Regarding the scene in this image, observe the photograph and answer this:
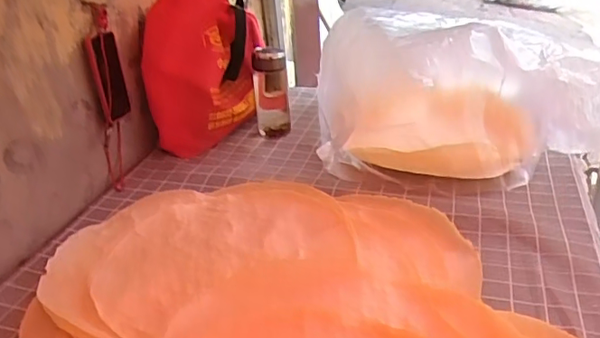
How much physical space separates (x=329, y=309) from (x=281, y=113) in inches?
23.63

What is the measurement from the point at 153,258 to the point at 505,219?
52.3 centimetres

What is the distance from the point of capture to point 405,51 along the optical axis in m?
1.001

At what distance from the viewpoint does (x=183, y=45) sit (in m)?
1.064

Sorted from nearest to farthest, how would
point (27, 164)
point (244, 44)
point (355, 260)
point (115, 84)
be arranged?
point (355, 260), point (27, 164), point (115, 84), point (244, 44)

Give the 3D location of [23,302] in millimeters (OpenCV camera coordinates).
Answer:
(-374, 180, 744)

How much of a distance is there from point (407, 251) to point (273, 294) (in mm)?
210

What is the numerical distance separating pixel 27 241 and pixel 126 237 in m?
0.146

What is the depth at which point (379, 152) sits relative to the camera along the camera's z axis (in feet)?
3.048

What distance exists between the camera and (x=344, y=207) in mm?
864

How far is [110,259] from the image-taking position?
793 mm

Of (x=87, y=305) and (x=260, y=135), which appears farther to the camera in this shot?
(x=260, y=135)

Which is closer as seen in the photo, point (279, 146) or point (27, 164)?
point (27, 164)

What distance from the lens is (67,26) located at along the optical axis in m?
0.922

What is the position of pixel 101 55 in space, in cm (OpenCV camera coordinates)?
(-35.6, -20.4, 99.0)

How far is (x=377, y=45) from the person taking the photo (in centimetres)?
101.2

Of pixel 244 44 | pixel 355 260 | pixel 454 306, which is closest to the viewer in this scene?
pixel 454 306

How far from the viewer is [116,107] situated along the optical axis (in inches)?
40.38

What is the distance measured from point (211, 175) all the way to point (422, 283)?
1.528ft

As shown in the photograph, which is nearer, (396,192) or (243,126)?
(396,192)

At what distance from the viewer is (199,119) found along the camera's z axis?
1114 mm

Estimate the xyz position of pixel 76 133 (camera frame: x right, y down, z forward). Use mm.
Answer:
(-385, -61, 948)

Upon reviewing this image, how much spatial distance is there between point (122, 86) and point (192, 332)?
58.2 centimetres
